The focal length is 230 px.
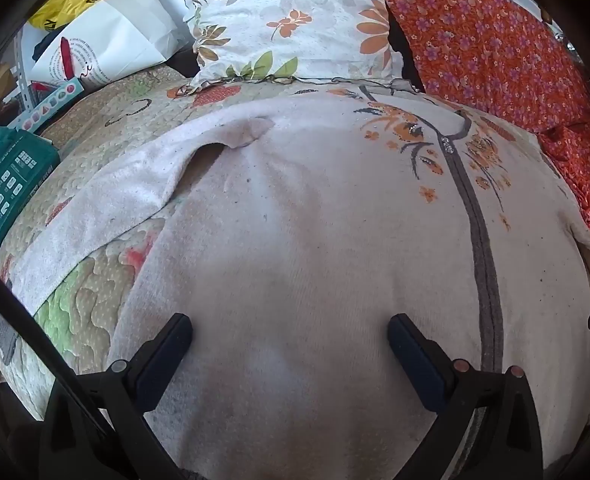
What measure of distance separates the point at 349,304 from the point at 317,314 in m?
0.017

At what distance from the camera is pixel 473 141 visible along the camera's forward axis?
22.5 cm

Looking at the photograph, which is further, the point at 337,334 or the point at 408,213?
the point at 408,213

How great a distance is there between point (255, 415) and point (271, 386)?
0.65 inches

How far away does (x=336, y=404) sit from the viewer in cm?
8.3

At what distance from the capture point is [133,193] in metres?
0.178

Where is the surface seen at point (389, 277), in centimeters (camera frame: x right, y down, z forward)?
(5.3, 2.1, 12.2)

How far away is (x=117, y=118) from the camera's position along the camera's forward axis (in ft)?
1.030

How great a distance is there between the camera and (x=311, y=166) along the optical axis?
19.2cm

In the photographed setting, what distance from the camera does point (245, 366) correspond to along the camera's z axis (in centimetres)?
9.5

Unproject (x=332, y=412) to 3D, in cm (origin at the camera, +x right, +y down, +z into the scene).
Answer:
(1.7, 7.6, 8.1)

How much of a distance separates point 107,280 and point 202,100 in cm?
33.0

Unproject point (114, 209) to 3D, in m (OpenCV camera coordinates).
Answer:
(-0.165, -0.029, 0.163)

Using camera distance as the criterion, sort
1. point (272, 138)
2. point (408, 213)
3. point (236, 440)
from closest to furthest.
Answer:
1. point (236, 440)
2. point (408, 213)
3. point (272, 138)

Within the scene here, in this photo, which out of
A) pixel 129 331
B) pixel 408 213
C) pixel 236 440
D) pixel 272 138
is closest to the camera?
pixel 236 440

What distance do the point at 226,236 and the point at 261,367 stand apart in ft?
0.274

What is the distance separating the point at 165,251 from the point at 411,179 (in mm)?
197

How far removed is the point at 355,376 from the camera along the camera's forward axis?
0.091 m

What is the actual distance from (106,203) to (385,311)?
249mm

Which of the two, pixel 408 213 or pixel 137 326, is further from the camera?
pixel 408 213

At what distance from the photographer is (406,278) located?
12.1 centimetres

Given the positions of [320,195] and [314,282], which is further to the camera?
[320,195]

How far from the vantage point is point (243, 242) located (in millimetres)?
141
